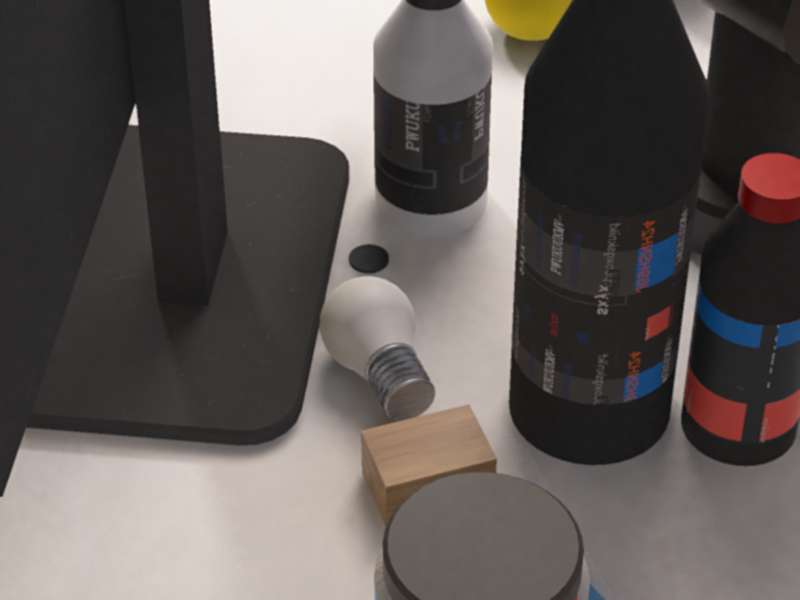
the bottle located at (748, 323) distance from viewpoint (millimetres) = 894
depth to the spot at pixel (550, 315) (millimetres) = 902
sensor-to-bulb located at (378, 343) distance (millimetres) = 962
the coin located at (368, 258) depth value (millimetres) = 1055
